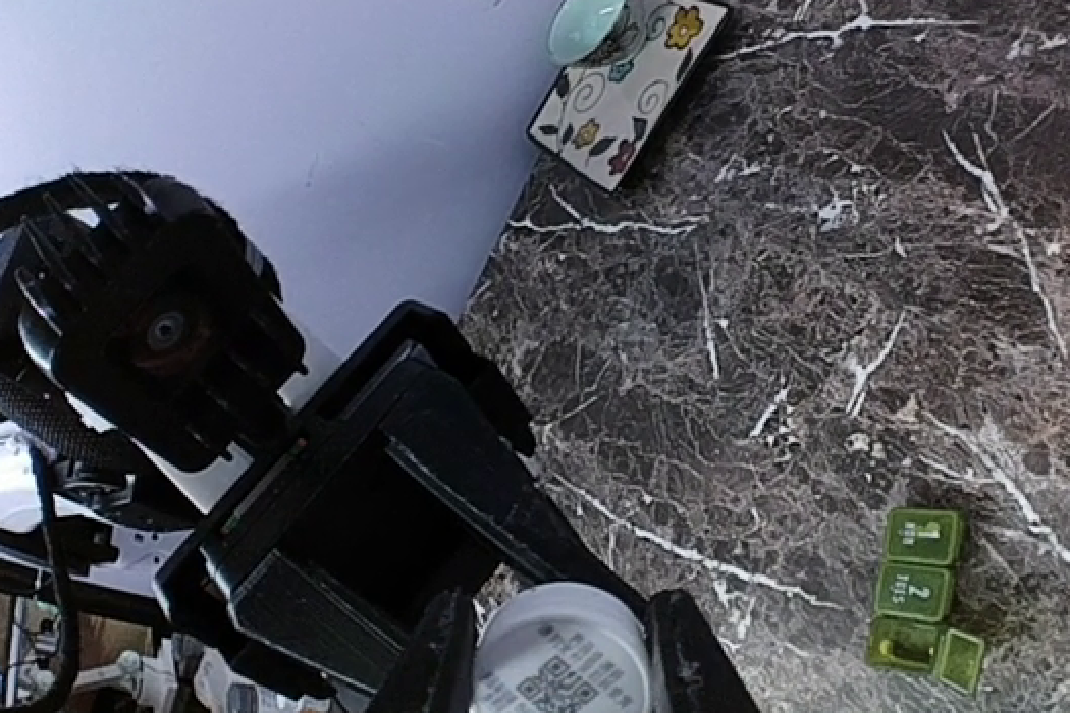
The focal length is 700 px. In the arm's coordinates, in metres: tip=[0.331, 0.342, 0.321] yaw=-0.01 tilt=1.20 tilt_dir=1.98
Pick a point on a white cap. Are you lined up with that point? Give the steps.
White cap: at (561, 669)
Spot straight below the gripper: (560, 622)
Offset right in the image ≈ 0.008 m
Offset up in the image ≈ -0.007 m
Image right, in the arm's axes = (cos(yaw), sin(yaw)) = (cos(-0.01), sin(-0.01)) = (1.000, -0.010)
Image up, in the arm's axes = (-sin(yaw), cos(yaw)) = (0.010, 1.000)
Move = offset right * image right + offset up * image up = 0.008 * (1.000, -0.010) + (-0.007) * (0.010, 1.000) = (0.008, -0.007) m
Goal = tip + move = (0.331, 0.342) + (0.008, -0.007) = (0.339, 0.335) m
Distance to move = sqrt(0.008^2 + (-0.007)^2) = 0.011 m
Lined up (within 0.02 m)? 0.011 < 0.02, so yes
